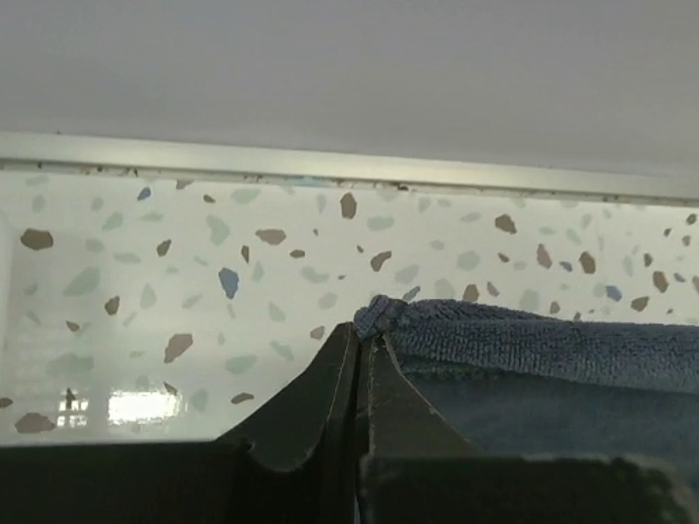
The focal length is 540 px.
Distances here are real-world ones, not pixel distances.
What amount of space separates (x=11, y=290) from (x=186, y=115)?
0.16m

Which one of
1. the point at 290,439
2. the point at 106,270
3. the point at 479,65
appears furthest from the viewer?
the point at 106,270

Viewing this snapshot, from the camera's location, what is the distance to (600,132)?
0.40m

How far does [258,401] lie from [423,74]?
0.23 metres

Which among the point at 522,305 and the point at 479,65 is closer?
the point at 479,65

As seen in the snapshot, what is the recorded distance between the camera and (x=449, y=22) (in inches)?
11.08

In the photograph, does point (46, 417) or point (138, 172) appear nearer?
point (46, 417)

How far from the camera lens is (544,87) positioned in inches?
13.40

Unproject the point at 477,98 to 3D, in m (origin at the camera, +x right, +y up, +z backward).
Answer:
(0.086, 0.111, -0.353)

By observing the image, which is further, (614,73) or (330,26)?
(614,73)

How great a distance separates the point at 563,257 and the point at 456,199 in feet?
0.33

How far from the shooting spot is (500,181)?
1.452 ft

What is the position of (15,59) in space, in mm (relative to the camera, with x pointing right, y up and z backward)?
(-191, 116, -317)

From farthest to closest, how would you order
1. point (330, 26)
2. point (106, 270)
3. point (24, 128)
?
point (24, 128)
point (106, 270)
point (330, 26)

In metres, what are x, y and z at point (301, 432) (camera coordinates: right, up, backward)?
(-0.007, -0.024, -0.078)

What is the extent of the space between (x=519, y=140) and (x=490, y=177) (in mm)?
41

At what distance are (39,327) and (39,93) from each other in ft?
0.49

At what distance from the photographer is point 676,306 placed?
1.422ft

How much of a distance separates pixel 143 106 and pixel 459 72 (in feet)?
0.69

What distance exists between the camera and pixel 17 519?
3.2cm

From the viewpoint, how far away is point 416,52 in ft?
1.01

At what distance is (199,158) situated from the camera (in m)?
0.40

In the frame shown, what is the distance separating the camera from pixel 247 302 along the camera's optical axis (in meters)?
0.37
